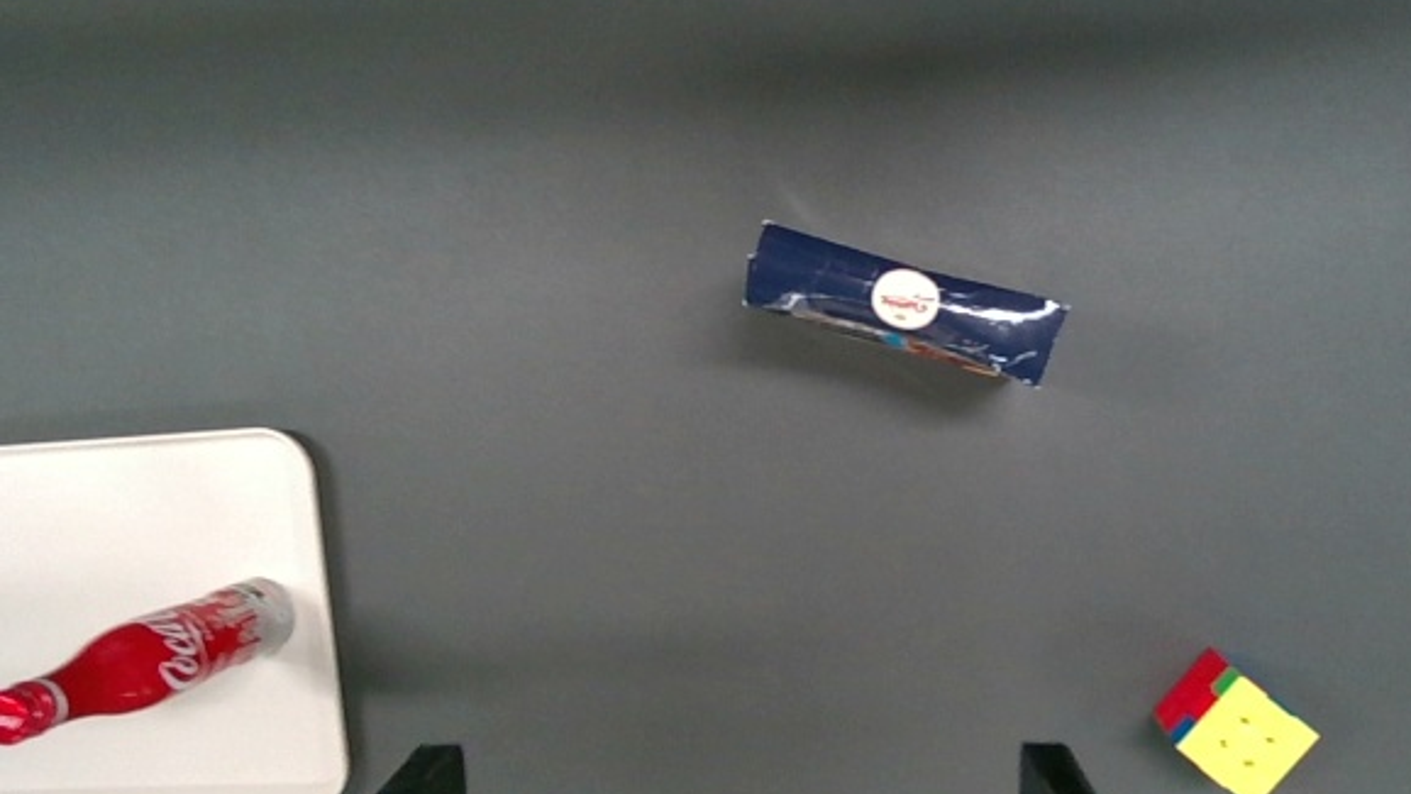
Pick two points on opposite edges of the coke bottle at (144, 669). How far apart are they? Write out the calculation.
Real size ~ 4.8 cm
Edge pixels: (126, 624), (157, 701)
Apparent size = sqrt((157 - 126)**2 + (701 - 624)**2) = 83 px
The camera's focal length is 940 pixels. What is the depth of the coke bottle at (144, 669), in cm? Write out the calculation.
Distance = focal length * real size / apparent size = 940 * 4.8 / 83 = 54.4 cm
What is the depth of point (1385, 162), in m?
0.55
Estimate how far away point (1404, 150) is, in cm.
54.5
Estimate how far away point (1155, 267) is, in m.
0.56
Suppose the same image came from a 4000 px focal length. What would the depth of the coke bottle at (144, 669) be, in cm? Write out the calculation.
Distance = focal length * real size / apparent size = 4000 * 4.8 / 83 = 231.3 cm
